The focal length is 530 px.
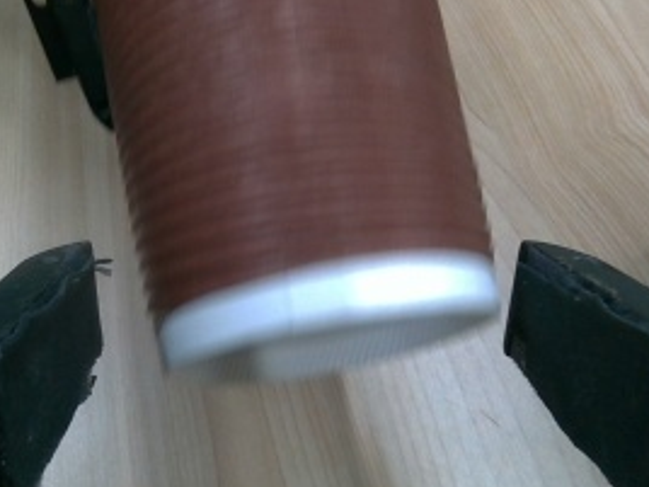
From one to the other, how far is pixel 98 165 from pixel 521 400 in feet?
0.633

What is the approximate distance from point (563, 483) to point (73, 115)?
24.7cm

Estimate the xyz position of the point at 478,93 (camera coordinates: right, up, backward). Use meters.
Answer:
(0.067, 0.067, -0.244)

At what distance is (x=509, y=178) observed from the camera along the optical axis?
0.729 ft

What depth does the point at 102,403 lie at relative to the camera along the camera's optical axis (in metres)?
0.178

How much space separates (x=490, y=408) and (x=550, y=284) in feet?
0.347

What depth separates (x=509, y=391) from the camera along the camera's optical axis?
0.595 ft

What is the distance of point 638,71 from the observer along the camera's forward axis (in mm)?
249

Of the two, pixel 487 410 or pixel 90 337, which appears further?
pixel 487 410

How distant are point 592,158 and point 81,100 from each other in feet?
0.757

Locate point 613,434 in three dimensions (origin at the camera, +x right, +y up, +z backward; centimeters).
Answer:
(3.9, -2.6, -7.6)

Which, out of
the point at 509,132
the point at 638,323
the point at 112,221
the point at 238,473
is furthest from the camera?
the point at 509,132

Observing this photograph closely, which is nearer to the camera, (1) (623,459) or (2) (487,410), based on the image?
(1) (623,459)

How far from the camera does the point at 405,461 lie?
170 millimetres

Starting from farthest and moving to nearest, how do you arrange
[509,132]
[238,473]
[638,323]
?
[509,132] > [238,473] > [638,323]

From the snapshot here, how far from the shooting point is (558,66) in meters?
0.251

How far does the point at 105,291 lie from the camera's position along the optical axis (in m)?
0.198

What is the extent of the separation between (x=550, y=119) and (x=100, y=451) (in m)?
0.221

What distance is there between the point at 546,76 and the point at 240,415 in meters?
0.198

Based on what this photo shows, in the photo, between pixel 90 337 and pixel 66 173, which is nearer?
pixel 90 337

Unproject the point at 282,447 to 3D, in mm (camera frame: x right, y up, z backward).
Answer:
(-14, -67, -172)

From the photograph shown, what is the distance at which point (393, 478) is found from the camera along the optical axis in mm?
168

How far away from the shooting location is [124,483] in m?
0.165
